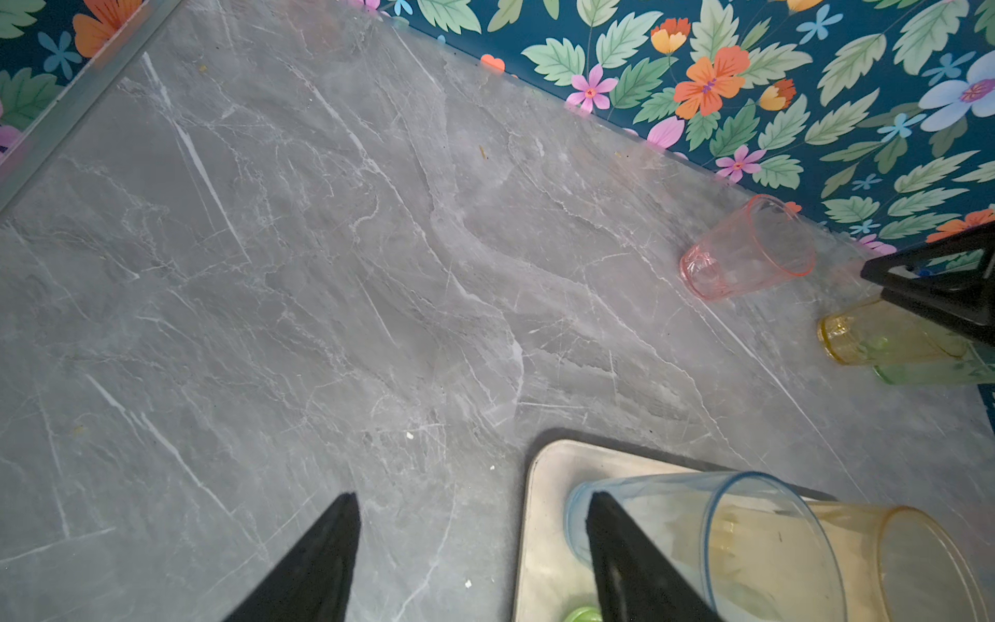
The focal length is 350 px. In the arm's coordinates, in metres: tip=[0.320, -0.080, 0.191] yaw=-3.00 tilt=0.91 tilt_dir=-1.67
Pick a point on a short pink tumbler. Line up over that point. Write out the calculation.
Short pink tumbler: at (758, 249)
Going straight down, the gripper lands at: (400, 490)
Error right in the image ~ 0.298 m
Error up in the image ~ 0.187 m
Image right, in the arm's axes = (cos(yaw), sin(yaw)) = (cos(-3.00), sin(-3.00)) = (-0.990, -0.141)
Image up, in the arm's axes = (-sin(yaw), cos(yaw)) = (0.141, -0.990)
Move = error right * image right + error up * image up = 0.298 * (-0.990, -0.141) + 0.187 * (0.141, -0.990) = (-0.269, -0.227) m
Target = tip + move = (0.320, -0.080) + (-0.269, -0.227) = (0.051, -0.307) m
Distance to move = sqrt((-0.269)**2 + (-0.227)**2) = 0.352 m
Lined up to begin with (within 0.02 m)? 0.352 >= 0.02, so no
